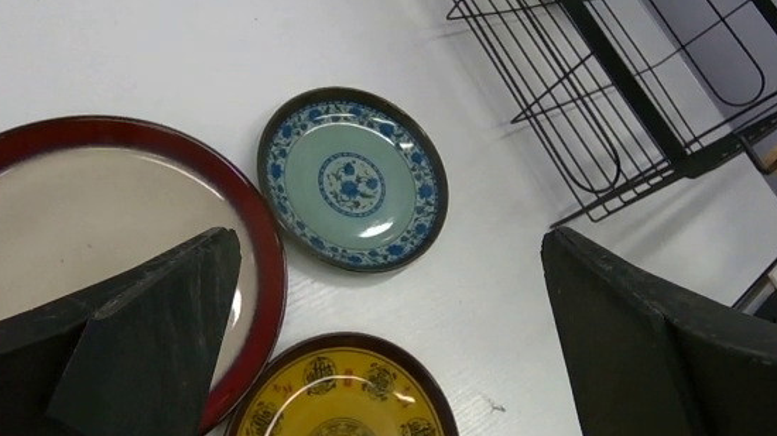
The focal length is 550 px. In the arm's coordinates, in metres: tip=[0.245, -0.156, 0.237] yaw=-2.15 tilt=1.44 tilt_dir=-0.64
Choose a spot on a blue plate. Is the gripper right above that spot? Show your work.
Blue plate: pixel (349, 171)
Going straight down, the gripper lands at: (242, 372)
Gap right in the picture ≈ 0.059 m
Gap up in the picture ≈ 0.155 m
Picture right, in the arm's axes = (cos(yaw), sin(yaw)) = (cos(-2.15), sin(-2.15)) = (-0.547, -0.837)
Picture up, in the arm's axes = (-sin(yaw), cos(yaw)) = (0.837, -0.547)
Move = gap right · picture right + gap up · picture up = 0.059 · (-0.547, -0.837) + 0.155 · (0.837, -0.547) = (0.097, -0.134) m
Target = tip + move = (0.245, -0.156) + (0.097, -0.134) = (0.342, -0.290) m
Distance to move = √(0.097² + (-0.134)²) = 0.165 m
Lined up (within 0.02 m)? 0.165 ≥ 0.02, so no
